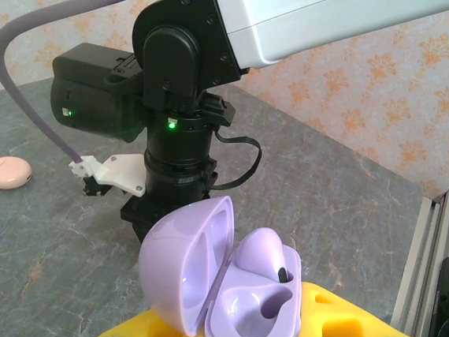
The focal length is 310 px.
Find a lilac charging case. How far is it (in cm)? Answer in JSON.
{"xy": [194, 287], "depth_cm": 6.8}
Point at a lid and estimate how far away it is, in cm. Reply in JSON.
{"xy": [186, 249], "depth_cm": 6.1}
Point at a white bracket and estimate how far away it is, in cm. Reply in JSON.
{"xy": [123, 171], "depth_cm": 31.9}
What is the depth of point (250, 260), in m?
0.080
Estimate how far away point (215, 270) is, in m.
0.081
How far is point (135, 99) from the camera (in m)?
0.238
